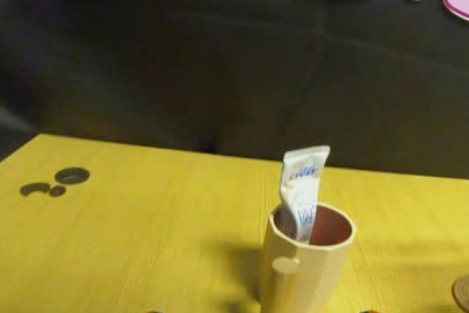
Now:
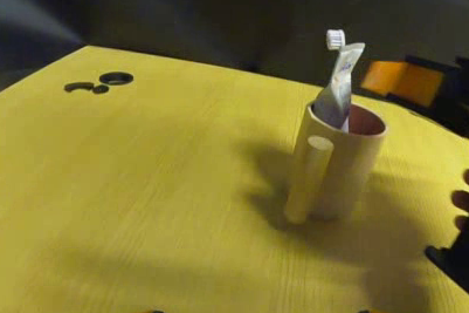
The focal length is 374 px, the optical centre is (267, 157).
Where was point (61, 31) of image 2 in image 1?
[11, 119]
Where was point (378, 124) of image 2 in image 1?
[344, 227]
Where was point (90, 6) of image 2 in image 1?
[37, 92]
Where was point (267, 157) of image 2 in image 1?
[236, 254]
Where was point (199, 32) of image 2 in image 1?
[151, 115]
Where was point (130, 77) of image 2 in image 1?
[86, 174]
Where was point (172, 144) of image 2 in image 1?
[137, 251]
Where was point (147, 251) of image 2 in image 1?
out of view
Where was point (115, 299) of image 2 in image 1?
out of view
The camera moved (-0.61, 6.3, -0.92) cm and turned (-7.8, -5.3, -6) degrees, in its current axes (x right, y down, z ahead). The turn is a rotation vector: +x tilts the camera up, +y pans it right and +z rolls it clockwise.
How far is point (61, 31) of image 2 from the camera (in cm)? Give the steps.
In image 1: (11, 119)
Lens distortion: too large to triangulate
Estimated depth ≈ 54.2 cm
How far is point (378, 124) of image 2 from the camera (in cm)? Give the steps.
In image 1: (344, 227)
Lens distortion: too large to triangulate
Estimated depth ≈ 32.5 cm
